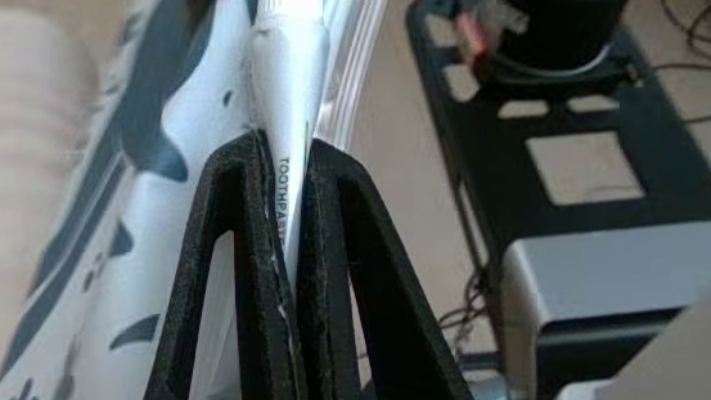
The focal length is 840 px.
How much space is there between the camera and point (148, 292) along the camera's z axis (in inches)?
5.02

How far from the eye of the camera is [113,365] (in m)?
0.126

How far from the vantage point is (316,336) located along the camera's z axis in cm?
9.3

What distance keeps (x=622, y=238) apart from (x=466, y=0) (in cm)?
18.9

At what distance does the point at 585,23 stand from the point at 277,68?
0.437 m

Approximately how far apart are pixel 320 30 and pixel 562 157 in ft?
1.430

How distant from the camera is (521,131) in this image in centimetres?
54.2

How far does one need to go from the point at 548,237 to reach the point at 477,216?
1.63 inches

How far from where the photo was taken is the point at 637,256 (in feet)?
1.601

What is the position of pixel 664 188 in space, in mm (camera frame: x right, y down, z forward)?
(177, -7, 529)

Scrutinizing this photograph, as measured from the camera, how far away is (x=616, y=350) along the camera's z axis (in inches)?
18.10

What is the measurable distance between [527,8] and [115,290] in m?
0.433

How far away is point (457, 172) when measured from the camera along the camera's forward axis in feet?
1.738

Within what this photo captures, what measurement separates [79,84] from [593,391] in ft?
0.963

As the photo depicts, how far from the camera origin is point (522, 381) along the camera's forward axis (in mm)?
467

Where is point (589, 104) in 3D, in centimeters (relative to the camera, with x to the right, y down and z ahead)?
(14.5, -6.1, 56.4)

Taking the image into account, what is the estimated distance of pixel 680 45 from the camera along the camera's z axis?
161.3 centimetres

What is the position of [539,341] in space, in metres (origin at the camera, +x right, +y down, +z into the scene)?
(0.092, 0.073, 0.454)
